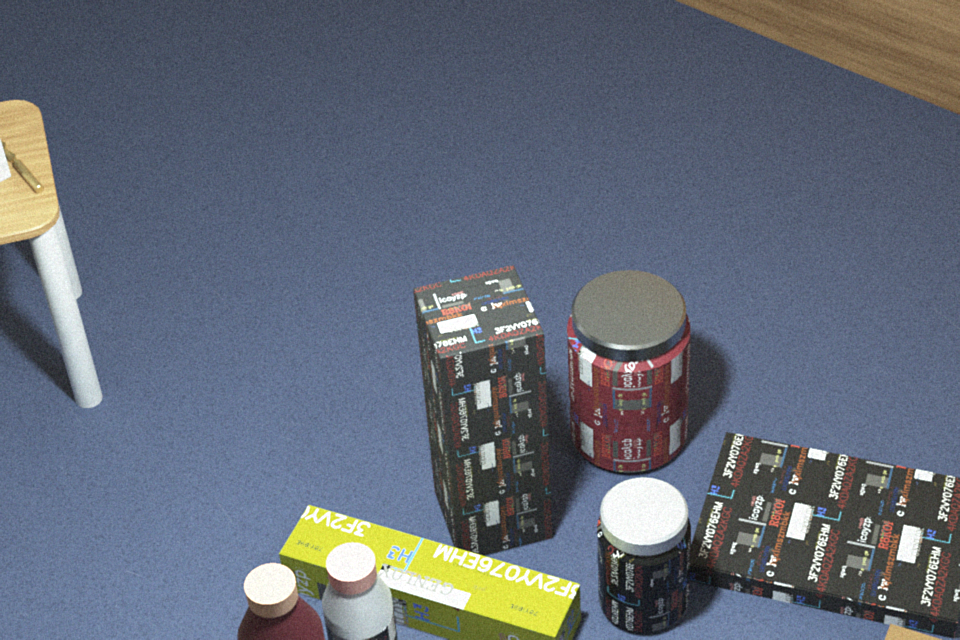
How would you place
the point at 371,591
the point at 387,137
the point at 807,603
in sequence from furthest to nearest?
the point at 387,137 → the point at 807,603 → the point at 371,591

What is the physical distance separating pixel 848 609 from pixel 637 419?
192 millimetres

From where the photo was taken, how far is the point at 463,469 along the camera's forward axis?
127.7 cm

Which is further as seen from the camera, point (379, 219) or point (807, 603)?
point (379, 219)

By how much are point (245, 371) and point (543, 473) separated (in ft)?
0.968

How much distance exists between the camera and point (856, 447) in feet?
4.583

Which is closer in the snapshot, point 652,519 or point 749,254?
point 652,519

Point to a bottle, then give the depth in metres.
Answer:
[357,597], 1.190 metres

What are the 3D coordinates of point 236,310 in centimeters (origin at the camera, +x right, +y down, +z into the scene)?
(-19.3, -0.8, 153.5)

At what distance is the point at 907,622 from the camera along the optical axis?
1.277 meters

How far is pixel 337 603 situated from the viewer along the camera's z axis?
1.195 meters

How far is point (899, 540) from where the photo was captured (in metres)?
1.311

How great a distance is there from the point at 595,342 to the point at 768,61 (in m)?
0.519

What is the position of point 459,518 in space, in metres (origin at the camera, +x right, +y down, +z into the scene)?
(-0.014, 0.134, 1.309)

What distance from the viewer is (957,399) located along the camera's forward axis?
4.676 feet

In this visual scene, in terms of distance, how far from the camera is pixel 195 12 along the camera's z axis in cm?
183.1

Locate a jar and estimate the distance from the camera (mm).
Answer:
[643,554], 1231 mm

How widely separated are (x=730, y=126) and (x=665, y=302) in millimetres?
380

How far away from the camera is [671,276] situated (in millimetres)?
1536
